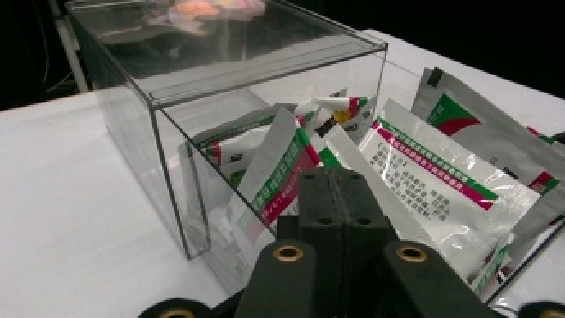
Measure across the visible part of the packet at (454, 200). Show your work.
Real size ~ 6.6 cm
Opposite edges: (369, 132), (502, 238)
Size in the image = sqrt((502 - 369)**2 + (238 - 132)**2) = 170 px
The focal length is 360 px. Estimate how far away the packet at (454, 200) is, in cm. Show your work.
Distance from the camera = focal length * real size / size in the image = 360 * 6.6 / 170 = 14.0 cm
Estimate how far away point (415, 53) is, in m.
0.535
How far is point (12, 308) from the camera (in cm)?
19.6
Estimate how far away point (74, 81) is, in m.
1.649
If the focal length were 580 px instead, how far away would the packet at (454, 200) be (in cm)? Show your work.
Distance from the camera = focal length * real size / size in the image = 580 * 6.6 / 170 = 22.5 cm
